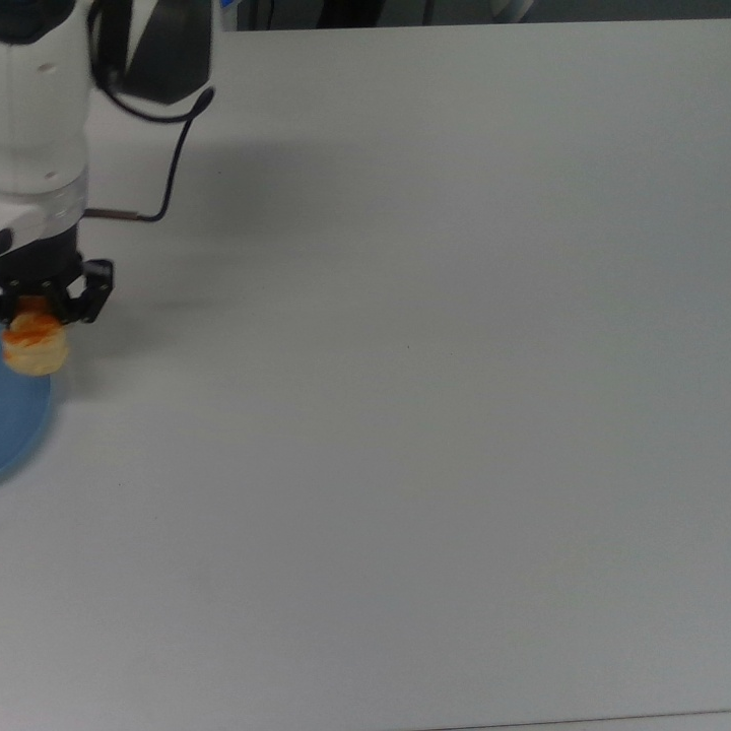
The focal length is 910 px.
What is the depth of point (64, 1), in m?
0.54
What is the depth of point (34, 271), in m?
0.70
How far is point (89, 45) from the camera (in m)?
0.62
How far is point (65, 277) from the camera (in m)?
0.74
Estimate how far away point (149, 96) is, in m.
0.66
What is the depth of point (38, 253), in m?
0.68
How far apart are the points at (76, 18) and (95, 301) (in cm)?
27.5
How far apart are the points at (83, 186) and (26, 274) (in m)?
0.09
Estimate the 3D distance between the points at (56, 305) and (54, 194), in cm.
15.6
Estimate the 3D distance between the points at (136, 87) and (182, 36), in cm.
5.3
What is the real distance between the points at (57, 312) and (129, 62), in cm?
23.3
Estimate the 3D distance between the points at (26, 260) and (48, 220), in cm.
5.1
